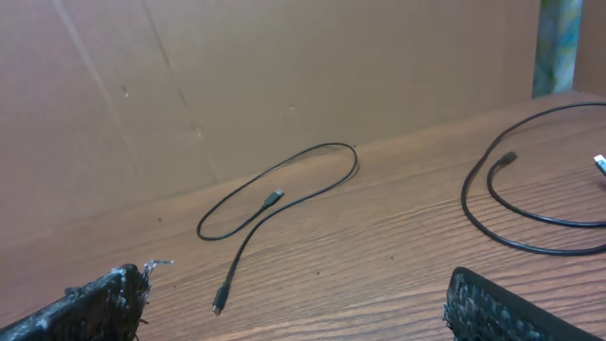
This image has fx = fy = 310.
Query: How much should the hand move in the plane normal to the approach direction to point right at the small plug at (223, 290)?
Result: Go 9.1 centimeters left and 20.6 centimeters down.
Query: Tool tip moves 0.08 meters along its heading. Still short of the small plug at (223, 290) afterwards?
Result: Yes
